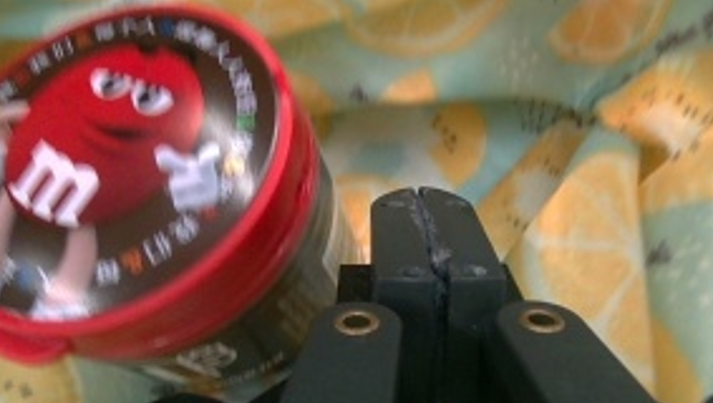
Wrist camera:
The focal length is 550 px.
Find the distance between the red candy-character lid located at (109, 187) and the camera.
around 81 millimeters
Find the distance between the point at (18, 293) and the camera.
around 78 millimeters
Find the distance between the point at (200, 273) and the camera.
around 75 millimeters
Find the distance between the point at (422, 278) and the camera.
around 79 millimeters
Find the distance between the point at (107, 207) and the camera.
around 80 millimeters
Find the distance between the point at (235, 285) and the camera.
around 80 millimeters
